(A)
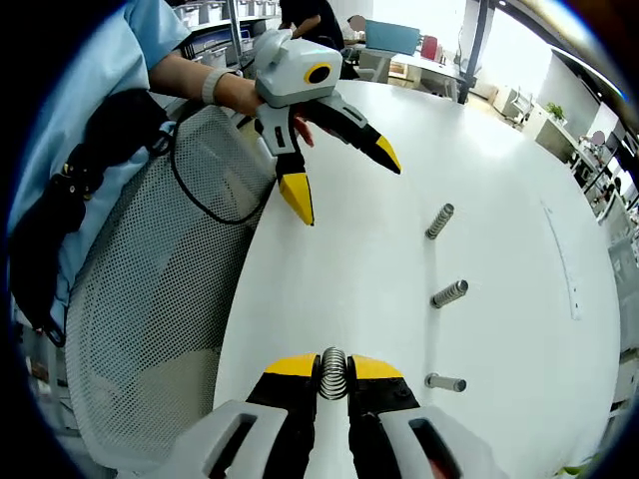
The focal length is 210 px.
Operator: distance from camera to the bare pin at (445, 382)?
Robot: Relative to the camera, the bare pin at (445, 382) sits at a depth of 14 centimeters.
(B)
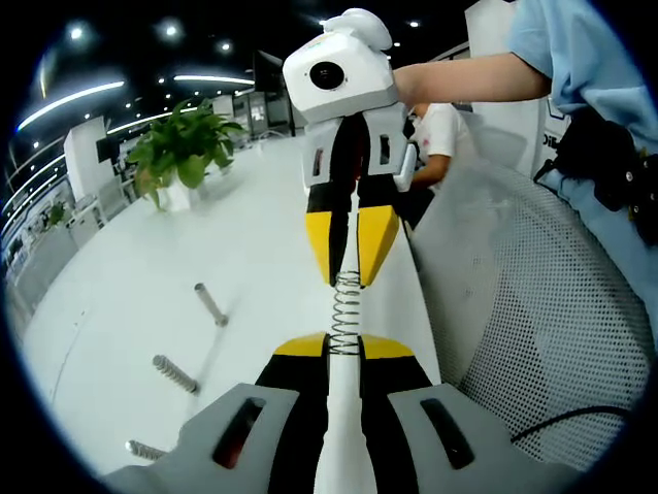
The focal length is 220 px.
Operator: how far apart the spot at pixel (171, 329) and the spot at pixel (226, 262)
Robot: The straight-line distance between the spot at pixel (171, 329) and the spot at pixel (226, 262) is 14 centimeters.
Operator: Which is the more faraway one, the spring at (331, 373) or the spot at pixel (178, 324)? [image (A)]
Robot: Measured from the camera, the farther of the spring at (331, 373) and the spot at pixel (178, 324) is the spot at pixel (178, 324).
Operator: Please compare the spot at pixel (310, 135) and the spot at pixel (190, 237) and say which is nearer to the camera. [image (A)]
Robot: Checking the spot at pixel (310, 135) against the spot at pixel (190, 237), the one with less depth is the spot at pixel (190, 237).
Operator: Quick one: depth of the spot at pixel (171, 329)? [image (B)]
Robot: The estimated depth of the spot at pixel (171, 329) from the camera is 21 centimeters.
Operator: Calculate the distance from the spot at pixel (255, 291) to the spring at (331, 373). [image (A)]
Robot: The spot at pixel (255, 291) and the spring at (331, 373) sit about 15 centimeters from each other.
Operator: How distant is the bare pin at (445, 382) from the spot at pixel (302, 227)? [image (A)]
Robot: The vector from the spot at pixel (302, 227) to the bare pin at (445, 382) has a length of 23 centimeters.
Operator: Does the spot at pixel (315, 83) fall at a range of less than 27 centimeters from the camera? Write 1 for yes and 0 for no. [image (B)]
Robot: 1
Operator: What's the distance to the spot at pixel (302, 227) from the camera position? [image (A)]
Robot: In camera coordinates, the spot at pixel (302, 227) has a depth of 26 centimeters.
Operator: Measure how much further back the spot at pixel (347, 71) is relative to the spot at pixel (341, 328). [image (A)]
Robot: With the spot at pixel (341, 328) set to zero depth, the spot at pixel (347, 71) sits at 72 centimeters.
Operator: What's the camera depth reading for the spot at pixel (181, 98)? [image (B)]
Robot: Looking through the camera, the spot at pixel (181, 98) is about 372 centimeters away.
